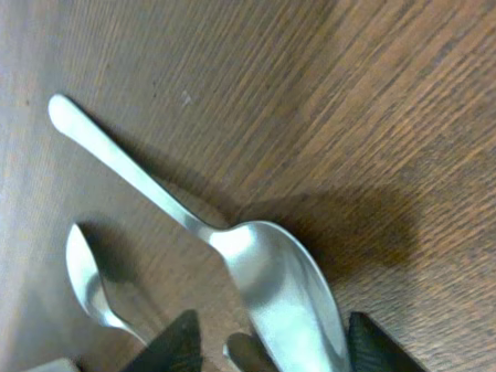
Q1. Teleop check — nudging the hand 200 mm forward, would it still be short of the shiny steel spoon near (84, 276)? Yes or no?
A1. No

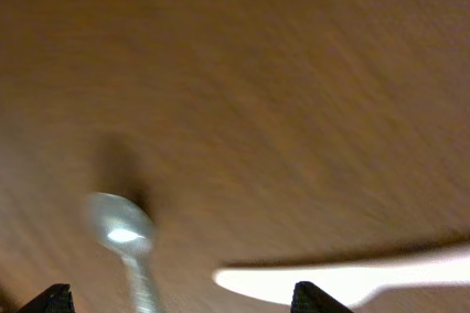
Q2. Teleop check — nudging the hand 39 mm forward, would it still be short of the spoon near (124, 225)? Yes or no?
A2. Yes

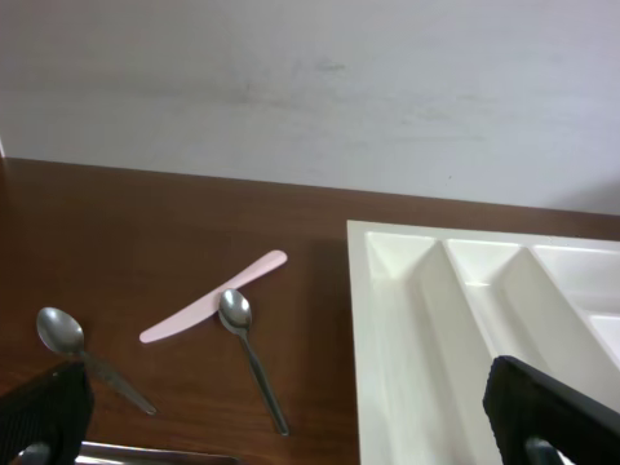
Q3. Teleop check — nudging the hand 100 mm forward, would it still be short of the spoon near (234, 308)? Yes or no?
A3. Yes

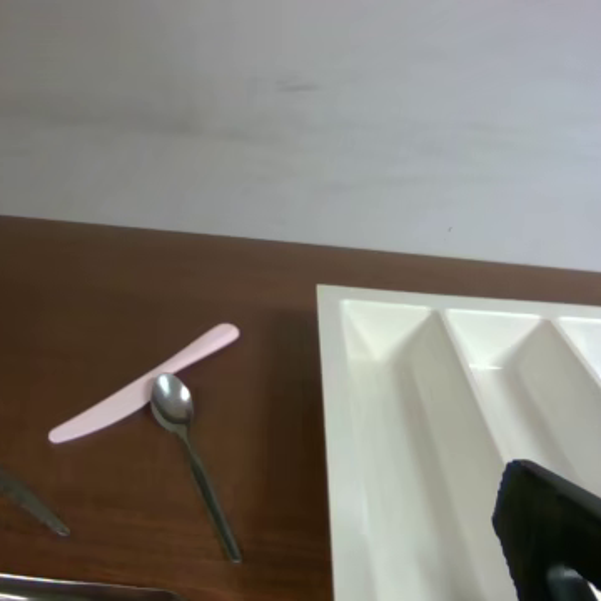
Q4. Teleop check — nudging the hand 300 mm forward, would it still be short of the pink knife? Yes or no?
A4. No

